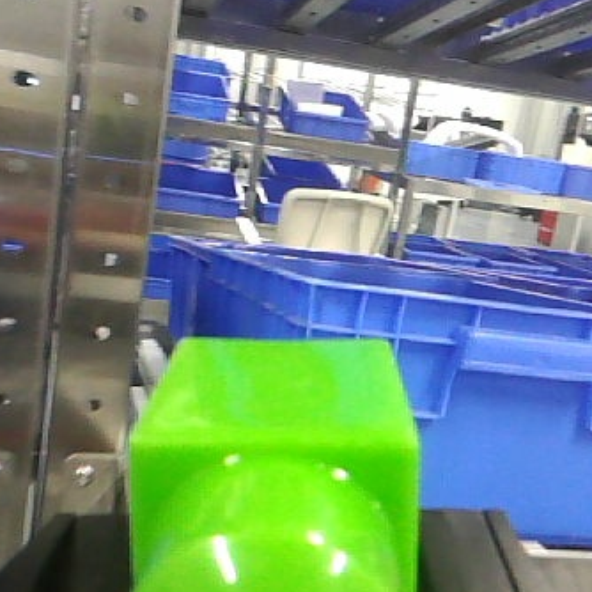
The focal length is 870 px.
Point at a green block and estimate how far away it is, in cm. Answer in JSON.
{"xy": [270, 449], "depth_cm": 8.8}
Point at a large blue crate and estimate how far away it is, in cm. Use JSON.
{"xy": [497, 396], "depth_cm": 58.0}
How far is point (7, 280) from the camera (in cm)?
52.1
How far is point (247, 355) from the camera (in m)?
0.111
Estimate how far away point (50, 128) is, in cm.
52.2
